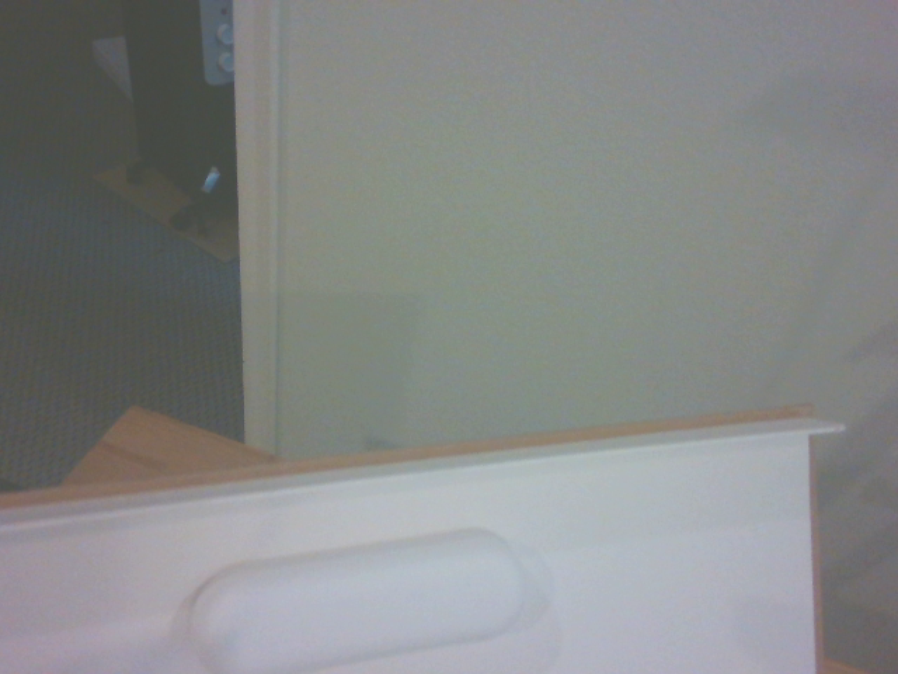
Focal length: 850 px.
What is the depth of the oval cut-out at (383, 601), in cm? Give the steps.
True size ≈ 13.3 cm
Edges: (190, 630), (532, 580)
Apparent size = √((532 - 190)² + (630 - 580)²) = 346 px
Depth = focal length · true size / apparent size = 850 · 13.3 / 346 = 32.7 cm
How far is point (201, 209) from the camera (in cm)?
222.6
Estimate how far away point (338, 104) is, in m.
0.771
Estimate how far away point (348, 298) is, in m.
0.911
